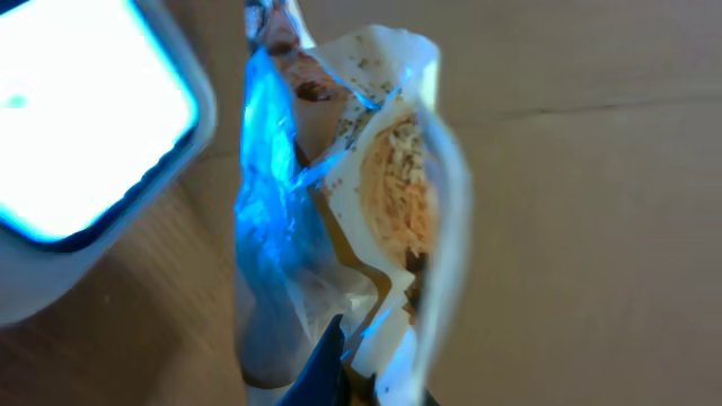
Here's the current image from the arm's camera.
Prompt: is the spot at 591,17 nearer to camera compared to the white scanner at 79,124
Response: No

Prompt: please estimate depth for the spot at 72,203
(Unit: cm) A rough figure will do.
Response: Depth: 12 centimeters.

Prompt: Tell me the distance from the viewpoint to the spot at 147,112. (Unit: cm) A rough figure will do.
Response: I'd say 14 centimeters.

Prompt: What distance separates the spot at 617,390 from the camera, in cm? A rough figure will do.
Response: The depth is 38 centimeters.

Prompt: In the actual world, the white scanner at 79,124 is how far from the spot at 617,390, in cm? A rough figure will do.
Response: roughly 50 centimeters

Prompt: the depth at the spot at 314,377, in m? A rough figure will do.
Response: About 0.06 meters.

